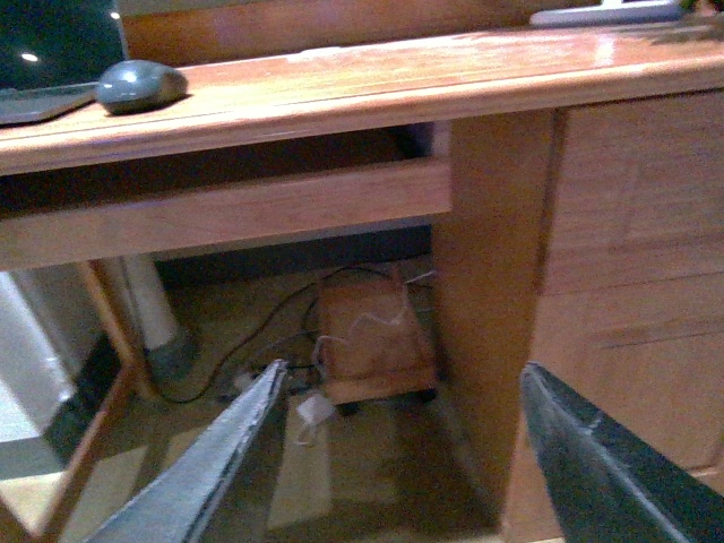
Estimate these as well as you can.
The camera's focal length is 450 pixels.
Query: Estimate the distance from the fingertips to the mouse. (in m) Leave out the unit.
Result: 0.398
